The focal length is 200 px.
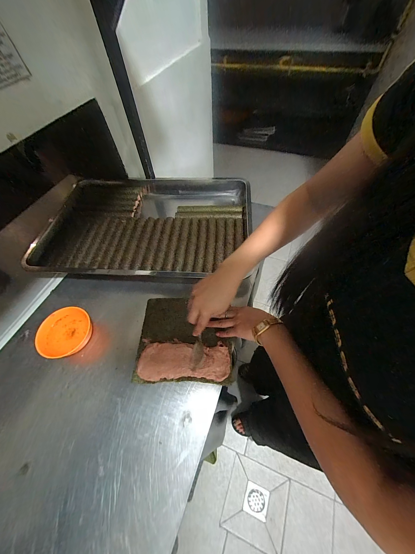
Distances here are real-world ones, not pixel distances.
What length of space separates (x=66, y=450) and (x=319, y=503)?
111.6cm

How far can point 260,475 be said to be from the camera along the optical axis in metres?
0.92

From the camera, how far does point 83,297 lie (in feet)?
1.68

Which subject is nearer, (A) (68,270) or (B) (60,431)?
(B) (60,431)

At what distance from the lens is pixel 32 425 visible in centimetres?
36.9

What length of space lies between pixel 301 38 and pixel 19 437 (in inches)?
101.40

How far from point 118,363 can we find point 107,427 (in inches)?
4.20

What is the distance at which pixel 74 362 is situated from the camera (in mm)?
431

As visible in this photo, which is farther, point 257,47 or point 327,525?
point 257,47

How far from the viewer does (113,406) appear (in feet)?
1.26

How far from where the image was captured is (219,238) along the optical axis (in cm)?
55.4

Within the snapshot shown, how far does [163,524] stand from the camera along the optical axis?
29.8 centimetres

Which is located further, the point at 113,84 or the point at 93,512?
the point at 113,84

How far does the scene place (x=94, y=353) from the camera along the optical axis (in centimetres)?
43.7

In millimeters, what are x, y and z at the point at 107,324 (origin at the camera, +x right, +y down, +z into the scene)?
(-231, 109, 471)

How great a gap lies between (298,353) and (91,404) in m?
0.39

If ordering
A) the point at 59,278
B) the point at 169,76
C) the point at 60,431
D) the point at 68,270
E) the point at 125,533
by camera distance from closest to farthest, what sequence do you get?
the point at 125,533
the point at 60,431
the point at 68,270
the point at 59,278
the point at 169,76

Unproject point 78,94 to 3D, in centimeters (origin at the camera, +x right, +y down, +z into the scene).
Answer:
(-32.2, -45.7, 50.8)

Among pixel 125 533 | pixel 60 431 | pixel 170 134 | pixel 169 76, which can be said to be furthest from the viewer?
pixel 170 134

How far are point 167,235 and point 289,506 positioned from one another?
1.23 metres

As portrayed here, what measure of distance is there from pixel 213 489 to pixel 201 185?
125.0 cm

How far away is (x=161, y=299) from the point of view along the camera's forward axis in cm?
49.5

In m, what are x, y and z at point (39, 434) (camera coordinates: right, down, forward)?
(-0.301, 0.282, 0.363)
